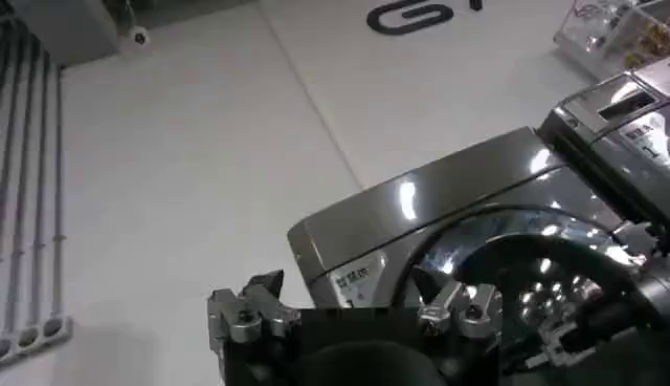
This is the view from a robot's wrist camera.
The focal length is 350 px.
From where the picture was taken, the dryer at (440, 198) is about 76.5cm away.
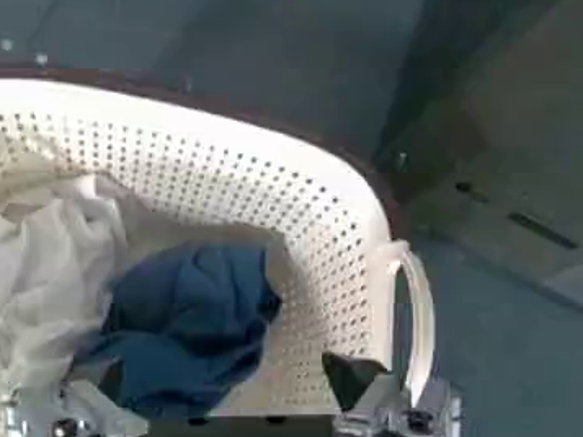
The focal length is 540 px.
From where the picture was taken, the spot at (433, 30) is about 57.9cm away.
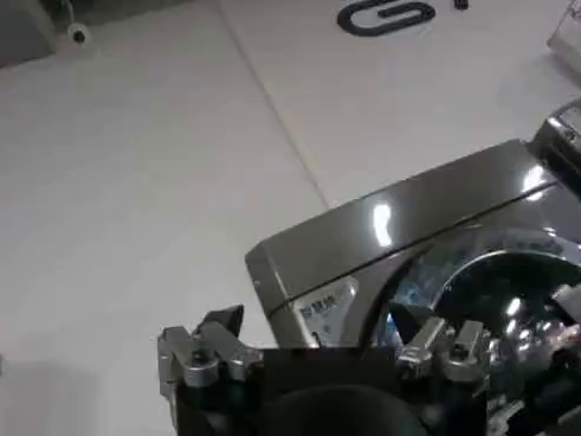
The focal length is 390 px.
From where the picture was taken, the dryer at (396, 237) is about 73.9cm away.
